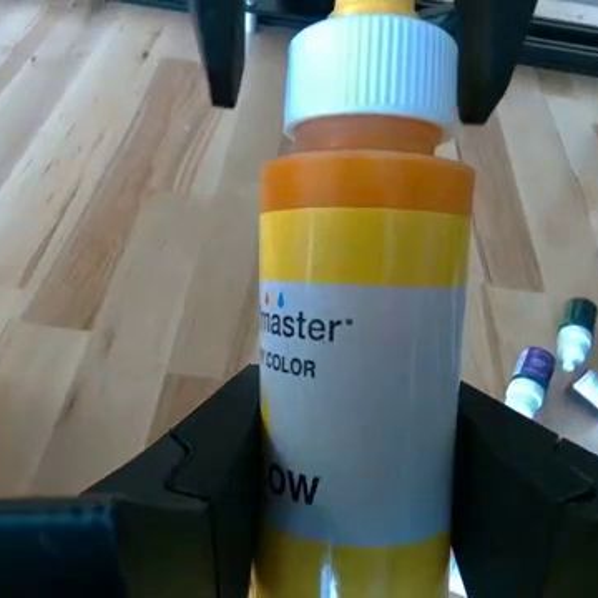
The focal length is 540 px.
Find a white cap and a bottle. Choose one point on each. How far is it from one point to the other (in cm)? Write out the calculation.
White cap: pixel (372, 60), depth ≈ 7.6 cm
Bottle: pixel (364, 200), depth ≈ 7.5 cm
Difference in the image plane ≈ 2.0 cm
Depth difference = 7.6 − 7.5 = 0.1 cm
Distance = √(difference in the image plane² + depth difference²) = √(2.0² + 0.1²) = 2.0 cm
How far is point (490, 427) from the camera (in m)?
0.080
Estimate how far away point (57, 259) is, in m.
0.319
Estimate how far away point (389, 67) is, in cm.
7.7
